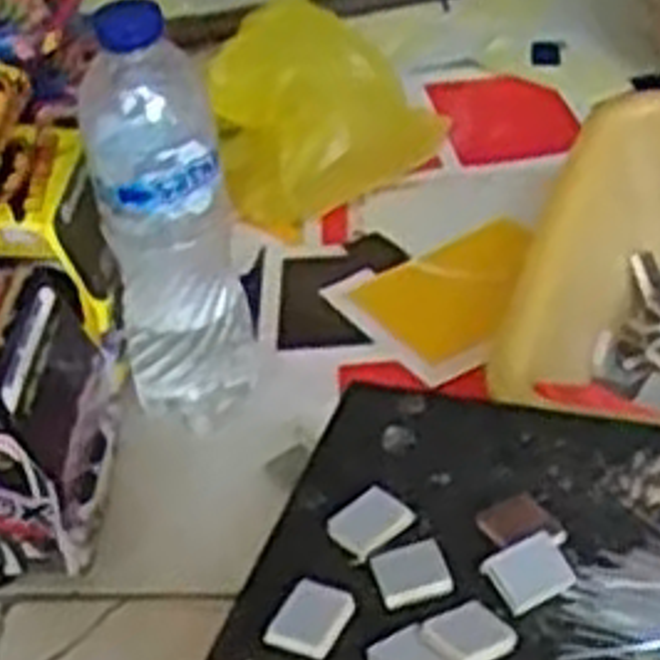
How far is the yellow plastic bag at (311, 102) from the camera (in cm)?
94.3
